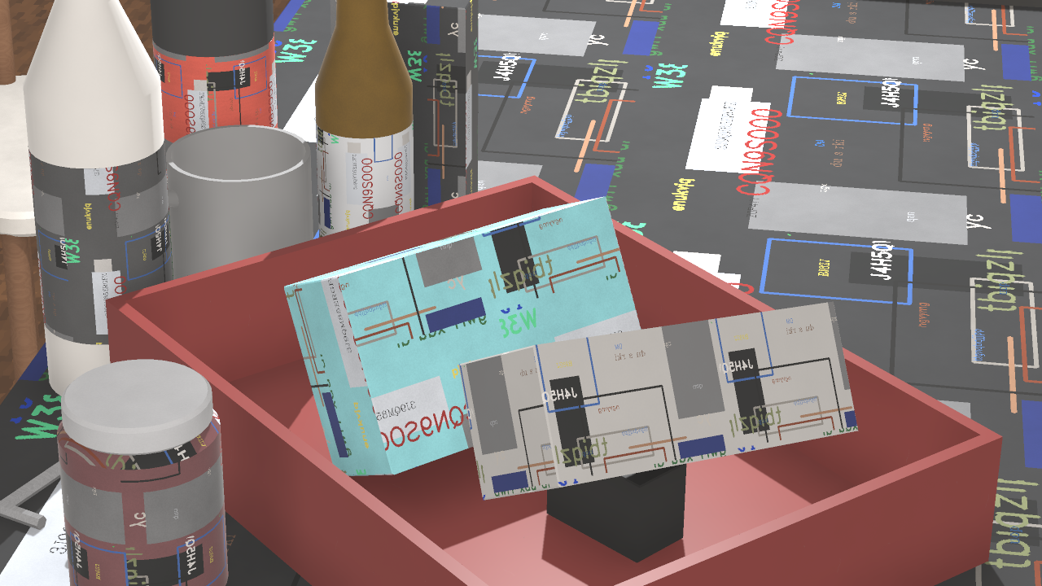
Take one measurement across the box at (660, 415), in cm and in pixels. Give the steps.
Physical size: about 6.8 cm
Edges: (645, 329), (670, 465)
Apparent size = sqrt((670 - 645)^2 + (465 - 329)^2) = 138 px
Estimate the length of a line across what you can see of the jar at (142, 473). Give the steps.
Physical size: about 7.8 cm
Edges: (61, 478), (222, 470)
Apparent size = sqrt((222 - 61)^2 + (478 - 470)^2) = 161 px
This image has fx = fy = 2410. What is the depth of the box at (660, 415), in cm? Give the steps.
Distance = focal length * physical size / apparent size = 2410 * 6.8 / 138 = 118.8 cm
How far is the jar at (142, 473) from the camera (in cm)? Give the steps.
Distance = focal length * physical size / apparent size = 2410 * 7.8 / 161 = 116.8 cm
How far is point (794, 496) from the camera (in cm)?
131.2
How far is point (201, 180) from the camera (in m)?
1.43
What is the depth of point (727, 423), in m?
1.20
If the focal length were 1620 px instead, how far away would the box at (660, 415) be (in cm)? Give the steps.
Distance = focal length * physical size / apparent size = 1620 * 6.8 / 138 = 79.8 cm
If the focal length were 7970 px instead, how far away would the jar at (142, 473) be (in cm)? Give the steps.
Distance = focal length * physical size / apparent size = 7970 * 7.8 / 161 = 386.1 cm
